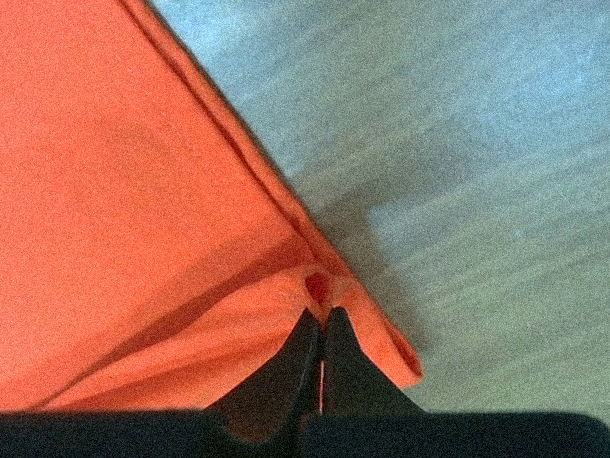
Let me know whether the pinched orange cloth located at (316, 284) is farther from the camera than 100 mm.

yes

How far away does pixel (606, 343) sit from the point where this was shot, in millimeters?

approx. 190 mm

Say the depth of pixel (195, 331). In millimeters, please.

approx. 203 mm

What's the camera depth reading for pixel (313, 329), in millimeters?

approx. 125 mm

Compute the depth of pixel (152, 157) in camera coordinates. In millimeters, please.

approx. 175 mm

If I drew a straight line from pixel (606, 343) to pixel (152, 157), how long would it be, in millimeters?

approx. 176 mm

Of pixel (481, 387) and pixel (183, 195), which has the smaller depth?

pixel (183, 195)

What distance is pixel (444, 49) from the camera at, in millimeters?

approx. 147 mm

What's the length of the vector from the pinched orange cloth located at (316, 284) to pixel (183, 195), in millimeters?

approx. 54 mm

